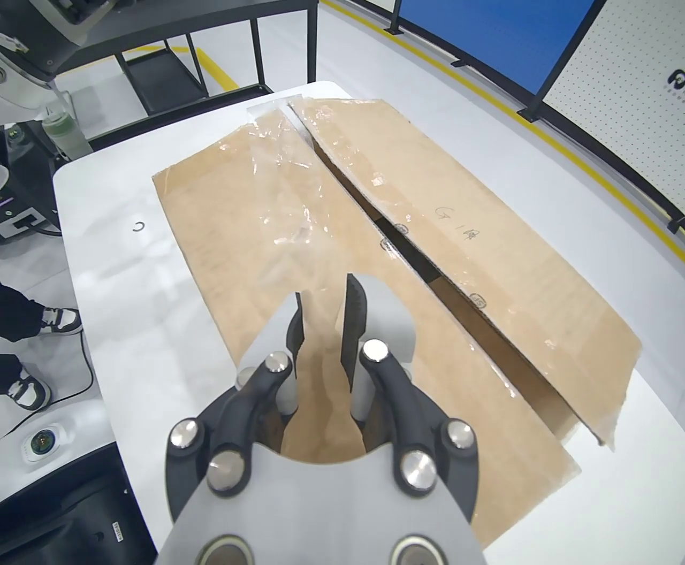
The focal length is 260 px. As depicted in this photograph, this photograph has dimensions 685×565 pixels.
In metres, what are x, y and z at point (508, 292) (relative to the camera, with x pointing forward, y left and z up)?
(0.158, -0.107, -0.004)

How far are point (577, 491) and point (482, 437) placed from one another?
288 mm

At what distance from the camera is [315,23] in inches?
23.60

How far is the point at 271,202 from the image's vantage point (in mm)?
177

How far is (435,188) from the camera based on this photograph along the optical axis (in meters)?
0.201

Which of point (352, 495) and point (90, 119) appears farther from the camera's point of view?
point (90, 119)

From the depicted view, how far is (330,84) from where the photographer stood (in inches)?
22.49

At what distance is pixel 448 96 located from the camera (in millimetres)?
1728

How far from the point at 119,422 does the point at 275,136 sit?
1.029 feet

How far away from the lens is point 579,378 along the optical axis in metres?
0.134

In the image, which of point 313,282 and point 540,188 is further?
point 540,188

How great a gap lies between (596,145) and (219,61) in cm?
267.2

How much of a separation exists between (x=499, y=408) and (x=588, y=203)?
1968mm

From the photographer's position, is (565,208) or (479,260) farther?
(565,208)

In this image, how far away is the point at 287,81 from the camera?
1617 millimetres

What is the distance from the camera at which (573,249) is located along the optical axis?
124.3 centimetres

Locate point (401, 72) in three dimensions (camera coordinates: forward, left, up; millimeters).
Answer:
(1814, -481, 1600)

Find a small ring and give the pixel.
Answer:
[139,227]
